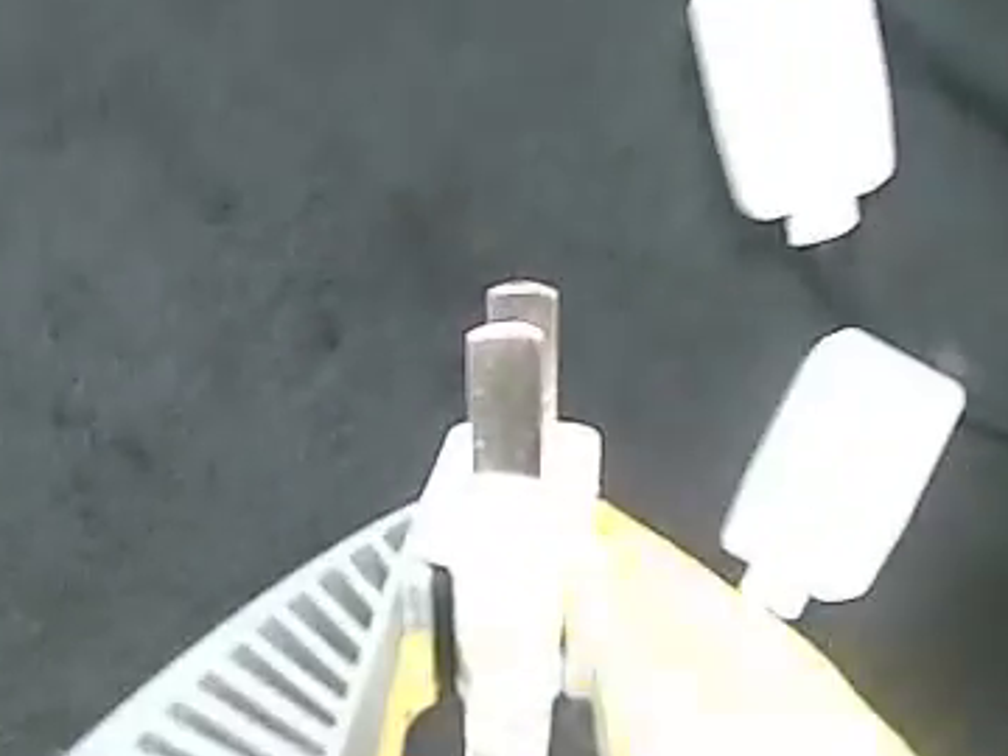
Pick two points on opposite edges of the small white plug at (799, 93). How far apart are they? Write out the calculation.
True size ~ 3.6 cm
Endpoints: (710, 112), (885, 75)
Apparent size = sqrt((885 - 710)**2 + (112 - 75)**2) = 179 px
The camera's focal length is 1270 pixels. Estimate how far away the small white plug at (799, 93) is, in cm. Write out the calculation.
Depth = focal length * true size / apparent size = 1270 * 3.6 / 179 = 25.5 cm
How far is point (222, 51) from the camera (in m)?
0.275
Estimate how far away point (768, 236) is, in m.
0.271
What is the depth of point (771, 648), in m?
0.109
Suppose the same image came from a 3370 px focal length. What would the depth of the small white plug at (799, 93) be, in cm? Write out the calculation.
Depth = focal length * true size / apparent size = 3370 * 3.6 / 179 = 67.8 cm
